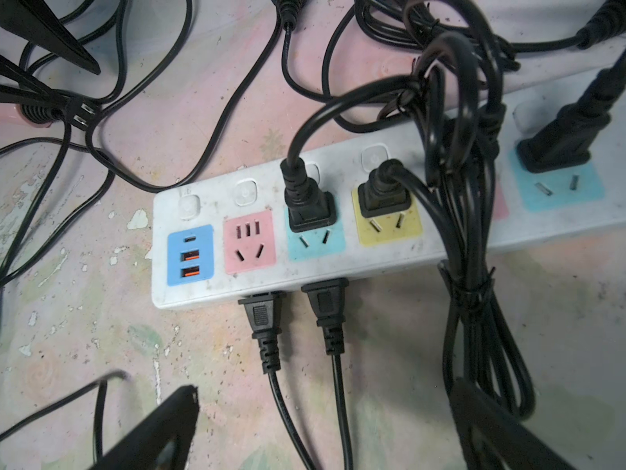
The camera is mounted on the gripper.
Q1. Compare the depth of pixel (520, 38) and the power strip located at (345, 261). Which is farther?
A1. pixel (520, 38)

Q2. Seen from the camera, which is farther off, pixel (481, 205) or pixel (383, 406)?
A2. pixel (383, 406)

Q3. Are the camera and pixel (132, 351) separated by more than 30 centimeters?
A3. No.

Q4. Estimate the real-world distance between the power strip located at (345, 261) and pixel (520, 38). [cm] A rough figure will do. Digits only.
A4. 19

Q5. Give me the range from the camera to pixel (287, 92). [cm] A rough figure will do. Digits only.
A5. 22

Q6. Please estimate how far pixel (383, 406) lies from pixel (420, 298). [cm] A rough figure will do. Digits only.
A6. 6

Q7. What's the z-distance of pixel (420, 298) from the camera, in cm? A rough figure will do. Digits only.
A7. 16

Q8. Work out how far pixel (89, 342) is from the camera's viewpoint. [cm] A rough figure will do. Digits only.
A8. 21

